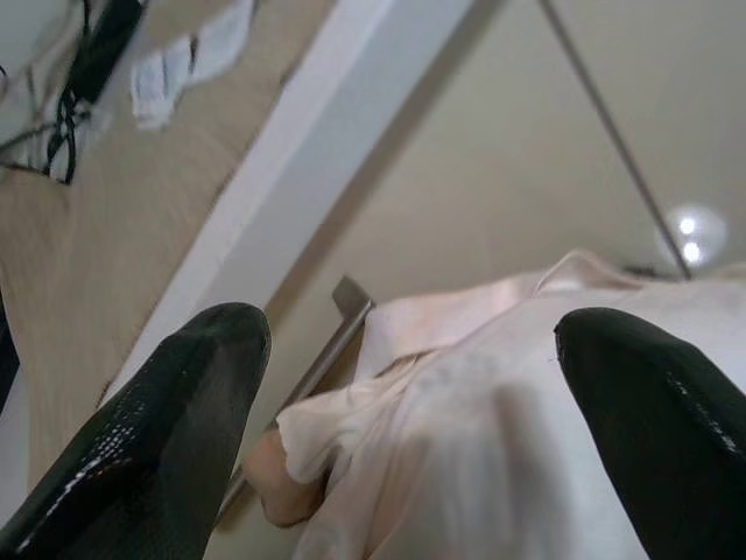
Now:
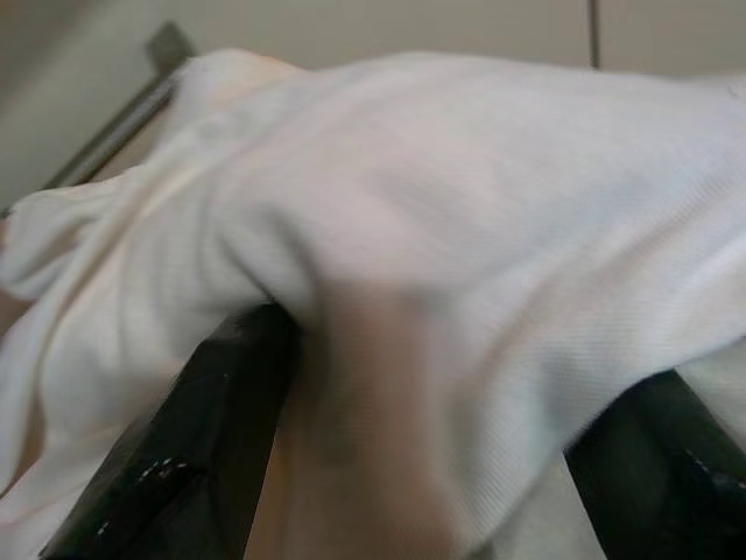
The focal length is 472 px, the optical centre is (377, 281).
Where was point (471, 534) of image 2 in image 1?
out of view
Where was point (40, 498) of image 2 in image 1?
out of view
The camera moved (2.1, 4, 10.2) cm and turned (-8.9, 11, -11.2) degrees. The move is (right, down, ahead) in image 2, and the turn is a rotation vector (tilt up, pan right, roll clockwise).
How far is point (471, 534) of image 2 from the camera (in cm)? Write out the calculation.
Match in image 1: out of view, so can't triangulate
Depth by eye: about 7.0 cm
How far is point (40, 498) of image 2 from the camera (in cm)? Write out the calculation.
Match in image 1: out of view, so can't triangulate
Depth by eye: about 11.4 cm
